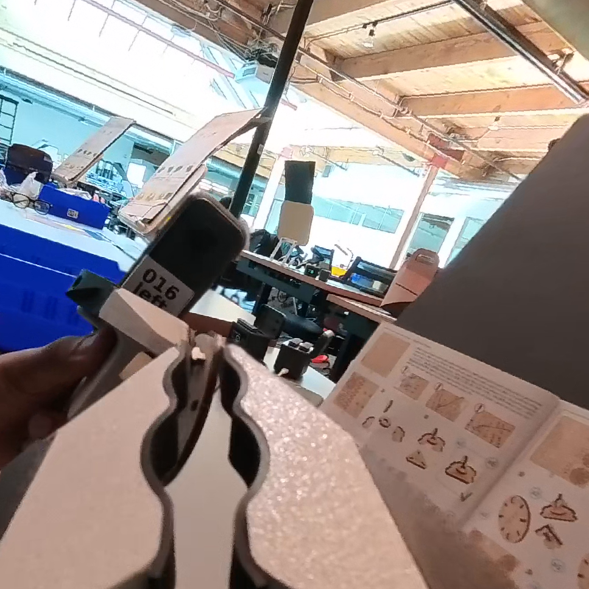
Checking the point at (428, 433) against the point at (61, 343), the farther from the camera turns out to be the point at (428, 433).
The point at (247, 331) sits 811 mm from the camera.
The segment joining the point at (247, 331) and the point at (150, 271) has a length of 521 mm.
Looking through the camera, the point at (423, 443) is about 401 mm away.
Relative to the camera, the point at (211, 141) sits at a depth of 1447 mm.
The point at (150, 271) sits 296 mm from the camera.
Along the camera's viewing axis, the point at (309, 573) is 65 mm out.
